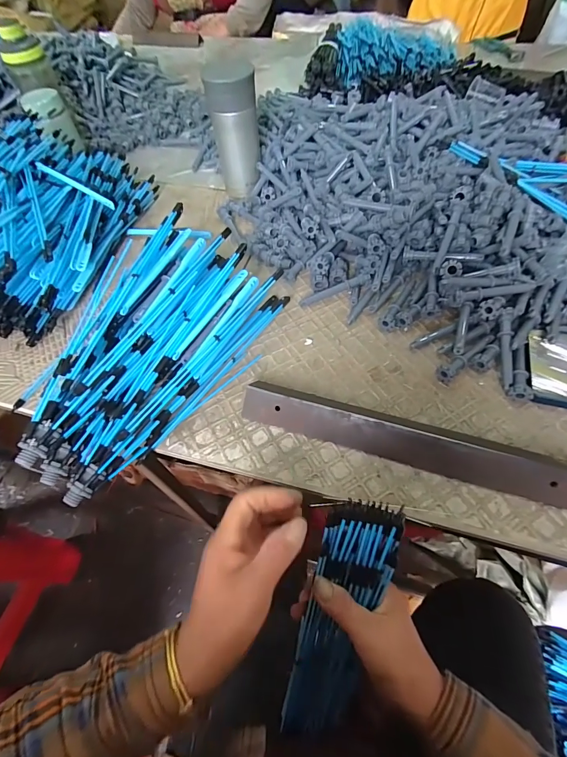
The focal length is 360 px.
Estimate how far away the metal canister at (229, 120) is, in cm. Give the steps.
Endpoints: (223, 58), (245, 196)
Physical span ≈ 21.8 cm
Span in pixels = √((245 − 223)² + (196 − 58)²) = 140 px
Distance = focal length × physical span / span in pixels = 360 × 21.8 / 140 = 56.1 cm
